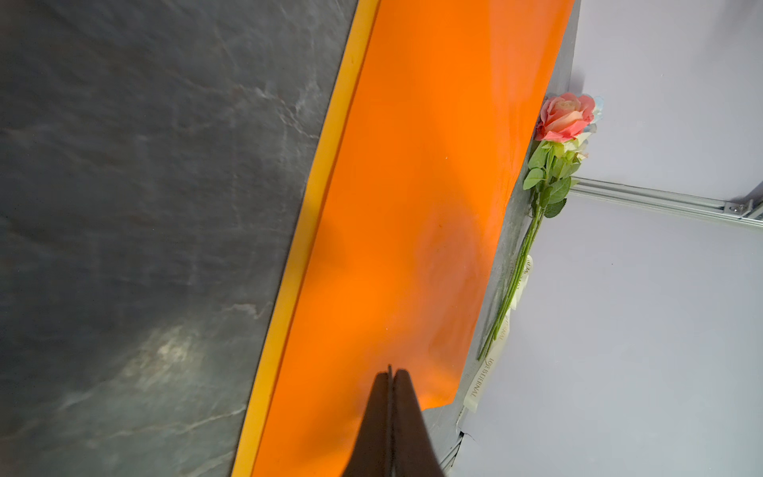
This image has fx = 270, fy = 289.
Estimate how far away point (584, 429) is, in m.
0.612
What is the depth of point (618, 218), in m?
0.704
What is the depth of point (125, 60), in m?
0.058
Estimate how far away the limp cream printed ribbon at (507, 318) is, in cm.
59.8
